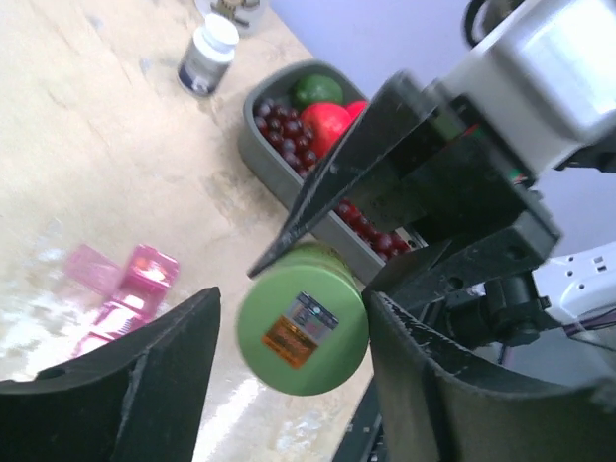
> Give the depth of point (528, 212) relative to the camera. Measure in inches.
It's roughly 6.1 inches from the lens.
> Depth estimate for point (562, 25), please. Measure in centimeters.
It's roughly 10.9 centimeters from the lens.
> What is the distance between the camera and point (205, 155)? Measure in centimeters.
Depth: 45.4 centimeters.
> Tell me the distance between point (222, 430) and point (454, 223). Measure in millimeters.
Roughly 265 millimeters.
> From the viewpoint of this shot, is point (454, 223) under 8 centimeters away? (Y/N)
N.
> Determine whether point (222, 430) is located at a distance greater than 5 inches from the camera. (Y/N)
Y.
